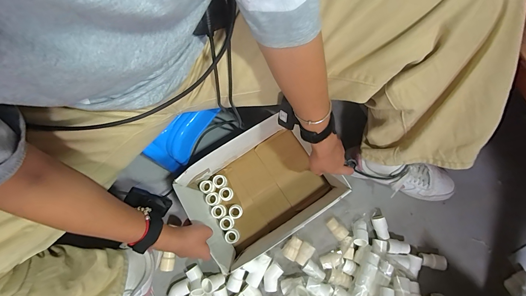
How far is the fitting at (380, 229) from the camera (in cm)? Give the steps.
Edges: (376, 216), (385, 240)
True size ≈ 5.9 cm
Apparent size = √((385 - 376)² + (240 - 216)²) = 26 px
Focal length ≈ 270 px
Depth = focal length × true size / apparent size = 270 × 5.9 / 26 = 61.3 cm
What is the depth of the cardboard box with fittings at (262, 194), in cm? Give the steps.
Edges: (213, 258), (344, 177)
True size ≈ 34.9 cm
Apparent size = √((344 - 213)² + (258 - 177)²) = 154 px
Depth = focal length × true size / apparent size = 270 × 34.9 / 154 = 61.2 cm
